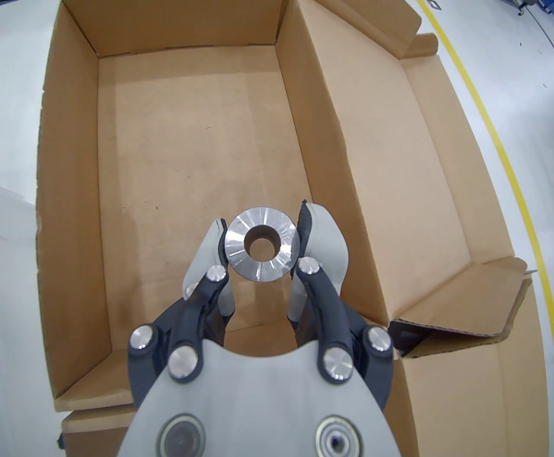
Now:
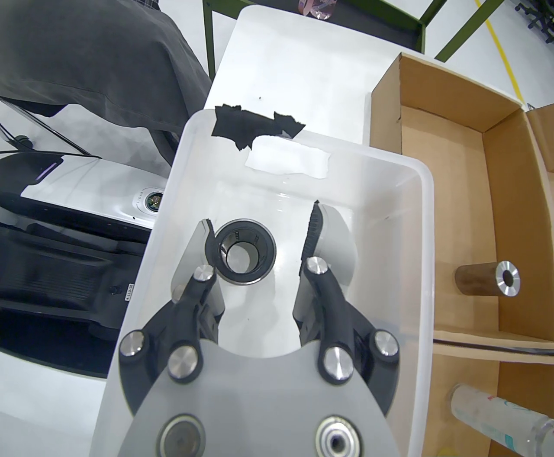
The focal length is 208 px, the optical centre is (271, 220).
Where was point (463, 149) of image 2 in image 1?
[244, 79]
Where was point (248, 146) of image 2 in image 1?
out of view
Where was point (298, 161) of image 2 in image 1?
out of view
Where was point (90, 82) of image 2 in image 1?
out of view
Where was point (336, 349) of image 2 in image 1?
on the gripper
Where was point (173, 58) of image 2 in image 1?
out of view
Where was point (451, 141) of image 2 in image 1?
[222, 74]
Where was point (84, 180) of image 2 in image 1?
out of view
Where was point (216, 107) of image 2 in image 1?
out of view
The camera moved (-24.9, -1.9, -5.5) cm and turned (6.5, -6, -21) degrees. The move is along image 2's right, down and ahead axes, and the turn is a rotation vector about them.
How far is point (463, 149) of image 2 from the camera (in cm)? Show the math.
In image 1: (244, 79)
Lens distortion: too large to triangulate
Depth by eye ≈ 29.7 cm
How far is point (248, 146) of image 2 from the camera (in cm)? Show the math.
In image 1: out of view, so can't triangulate
Depth by eye ≈ 17.5 cm
